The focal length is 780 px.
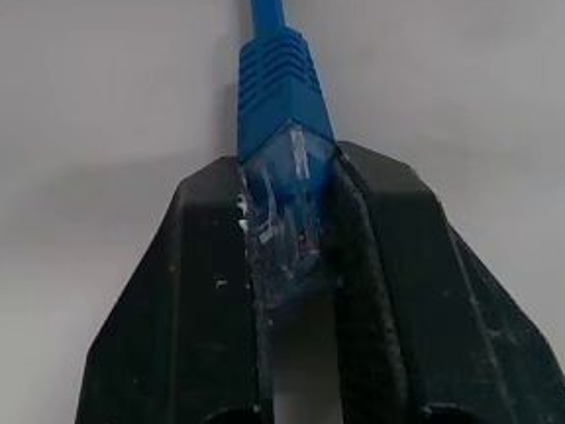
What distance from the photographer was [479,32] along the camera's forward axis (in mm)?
123

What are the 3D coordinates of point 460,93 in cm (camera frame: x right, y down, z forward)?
(2.6, -1.8, 11.8)

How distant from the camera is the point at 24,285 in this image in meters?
0.101

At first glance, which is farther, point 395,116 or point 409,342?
point 395,116

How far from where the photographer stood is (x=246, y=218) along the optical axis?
0.253ft

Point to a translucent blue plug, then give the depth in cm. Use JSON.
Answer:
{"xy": [285, 201], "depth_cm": 9.0}

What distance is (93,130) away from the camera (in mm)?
110

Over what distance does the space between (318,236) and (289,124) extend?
0.014m

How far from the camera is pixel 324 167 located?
0.091m

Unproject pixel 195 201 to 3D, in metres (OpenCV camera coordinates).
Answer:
(-0.009, -0.001, 0.078)

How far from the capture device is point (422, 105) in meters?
0.116

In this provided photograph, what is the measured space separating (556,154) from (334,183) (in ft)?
0.151

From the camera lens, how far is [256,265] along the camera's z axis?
0.073 metres

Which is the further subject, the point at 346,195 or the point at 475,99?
the point at 475,99

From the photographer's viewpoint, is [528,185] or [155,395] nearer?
[155,395]

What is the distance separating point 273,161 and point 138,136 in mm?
27

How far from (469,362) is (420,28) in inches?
2.70

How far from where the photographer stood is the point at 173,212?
0.255 ft
